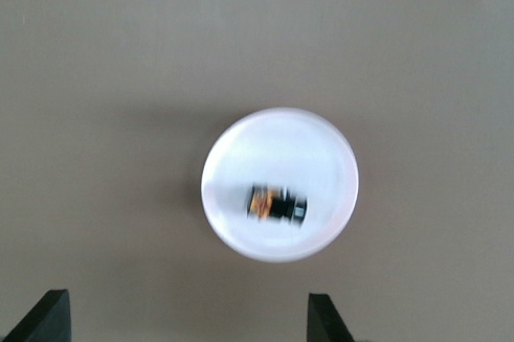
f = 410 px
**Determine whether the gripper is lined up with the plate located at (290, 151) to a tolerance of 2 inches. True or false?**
false

